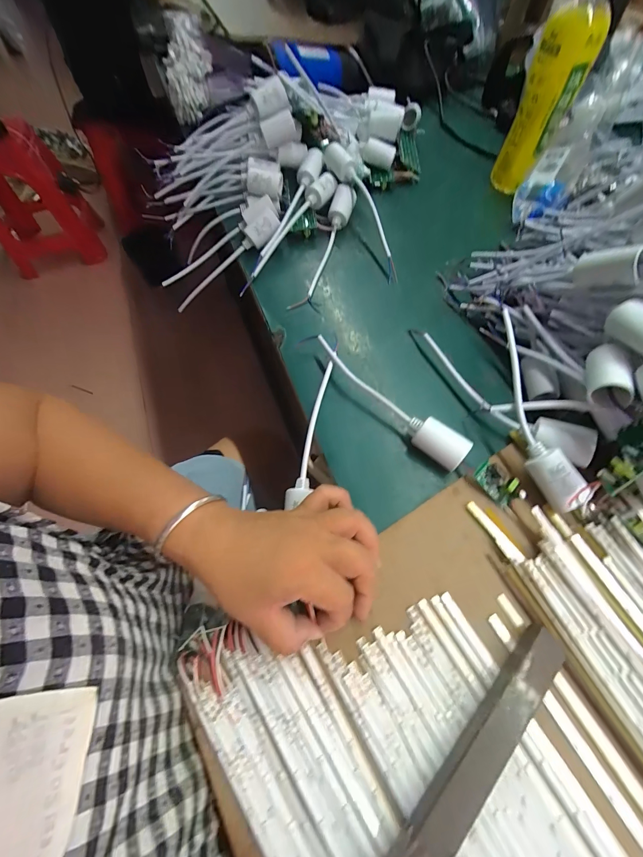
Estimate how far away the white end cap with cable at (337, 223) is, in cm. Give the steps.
Endpoints: (349, 186), (300, 306)
Real size: about 16.3 cm
Size in the image = sqrt((349 - 300)^2 + (306 - 186)^2) = 130 px
Focal length: about 340 px
Depth = focal length * real size / size in the image = 340 * 16.3 / 130 = 42.6 cm
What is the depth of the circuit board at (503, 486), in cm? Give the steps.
Endpoints: (483, 462), (524, 499)
Real size: about 4.4 cm
Size in the image = sqrt((524 - 483)^2 + (499 - 462)^2) = 55 px
Depth = focal length * real size / size in the image = 340 * 4.4 / 55 = 27.2 cm
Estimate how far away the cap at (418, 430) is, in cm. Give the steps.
Endpoints: (317, 338), (471, 449)
Real size: about 17.8 cm
Size in the image = sqrt((471 - 317)^2 + (449 - 338)^2) = 190 px
Depth = focal length * real size / size in the image = 340 * 17.8 / 190 = 31.9 cm
